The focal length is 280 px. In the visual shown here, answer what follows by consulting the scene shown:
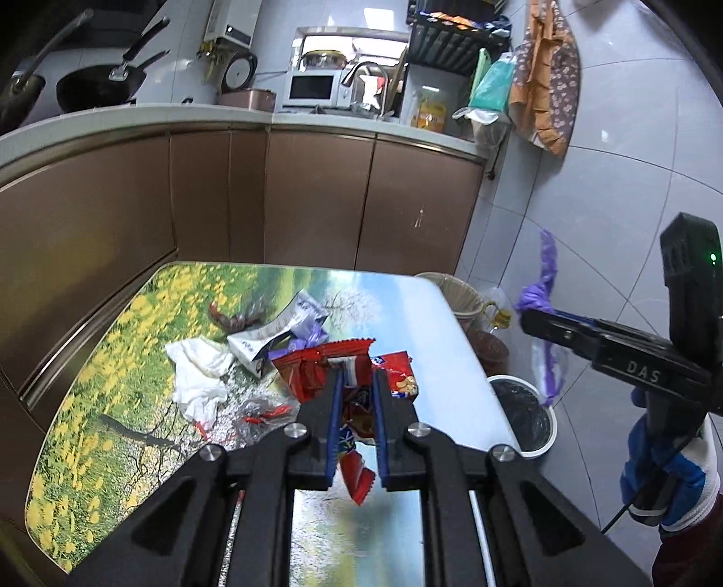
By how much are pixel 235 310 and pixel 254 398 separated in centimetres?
17.7

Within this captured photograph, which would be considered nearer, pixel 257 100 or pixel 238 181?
pixel 238 181

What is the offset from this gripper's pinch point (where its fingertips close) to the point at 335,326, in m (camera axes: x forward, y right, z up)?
(0.281, -0.033, 0.002)

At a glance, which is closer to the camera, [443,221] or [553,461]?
[553,461]

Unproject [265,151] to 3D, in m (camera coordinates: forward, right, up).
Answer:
(0.998, -0.389, 0.641)

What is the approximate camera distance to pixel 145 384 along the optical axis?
259mm

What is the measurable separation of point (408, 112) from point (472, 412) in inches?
61.51

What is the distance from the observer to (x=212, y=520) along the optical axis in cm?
4.3

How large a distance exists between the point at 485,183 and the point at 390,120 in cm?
75.7

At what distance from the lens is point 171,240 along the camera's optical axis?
596 mm

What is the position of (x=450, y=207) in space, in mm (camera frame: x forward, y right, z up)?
(1060, 387, 404)

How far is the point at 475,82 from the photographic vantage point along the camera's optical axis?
689 mm

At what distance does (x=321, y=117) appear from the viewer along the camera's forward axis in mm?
909

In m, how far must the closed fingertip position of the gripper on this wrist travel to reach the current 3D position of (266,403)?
0.19

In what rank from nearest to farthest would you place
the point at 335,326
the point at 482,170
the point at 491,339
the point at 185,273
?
the point at 335,326
the point at 185,273
the point at 491,339
the point at 482,170

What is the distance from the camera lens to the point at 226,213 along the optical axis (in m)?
0.85

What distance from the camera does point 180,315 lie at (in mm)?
374

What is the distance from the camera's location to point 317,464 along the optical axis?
6.5 cm

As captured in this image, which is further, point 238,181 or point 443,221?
point 443,221

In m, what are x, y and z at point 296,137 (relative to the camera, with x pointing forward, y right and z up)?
(0.971, -0.249, 0.684)

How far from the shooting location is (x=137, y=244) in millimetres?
471

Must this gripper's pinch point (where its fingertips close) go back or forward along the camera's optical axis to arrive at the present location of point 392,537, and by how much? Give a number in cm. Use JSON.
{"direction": "forward", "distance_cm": 4.5}

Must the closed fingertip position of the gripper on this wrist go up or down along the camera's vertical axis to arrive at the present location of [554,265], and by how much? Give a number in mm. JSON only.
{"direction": "up", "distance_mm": 64}

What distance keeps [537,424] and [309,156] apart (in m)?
1.22

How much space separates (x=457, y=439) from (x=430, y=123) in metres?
1.54

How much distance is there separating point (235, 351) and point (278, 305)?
0.14 metres

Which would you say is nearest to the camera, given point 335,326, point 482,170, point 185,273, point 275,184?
point 335,326
